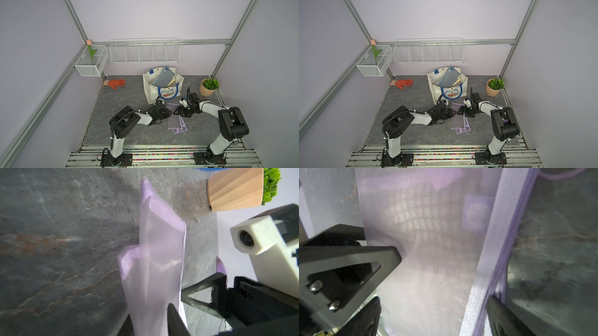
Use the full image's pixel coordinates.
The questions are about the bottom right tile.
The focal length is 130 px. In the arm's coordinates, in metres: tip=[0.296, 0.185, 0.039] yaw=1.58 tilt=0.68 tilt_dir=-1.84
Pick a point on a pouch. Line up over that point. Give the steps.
Pouch: pixel (428, 221)
Going straight down, the gripper lands at: (450, 288)
Error right in the image ~ -0.020 m
Error up in the image ~ 0.055 m
Image right, in the arm's axes = (cos(yaw), sin(yaw)) = (cos(1.58), sin(1.58)) = (-0.009, 1.000)
Image up, in the arm's axes = (-sin(yaw), cos(yaw)) = (-1.000, -0.009)
Move = error right * image right + error up * image up = -0.020 * (-0.009, 1.000) + 0.055 * (-1.000, -0.009) = (-0.055, -0.020) m
Target = tip + move = (0.296, 0.185) + (-0.055, -0.020) = (0.241, 0.165) m
Length of the move = sqrt((-0.055)**2 + (-0.020)**2) = 0.059 m
Already lined up (within 0.02 m)? 0.059 >= 0.02, so no
